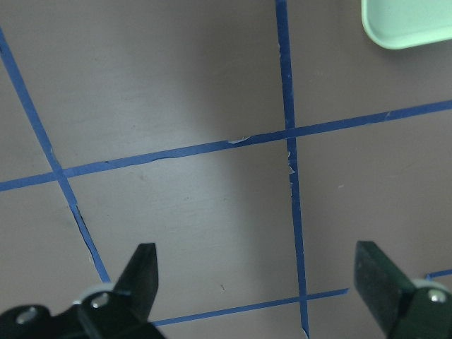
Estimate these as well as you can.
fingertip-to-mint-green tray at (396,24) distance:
25.8cm
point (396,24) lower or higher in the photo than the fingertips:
higher
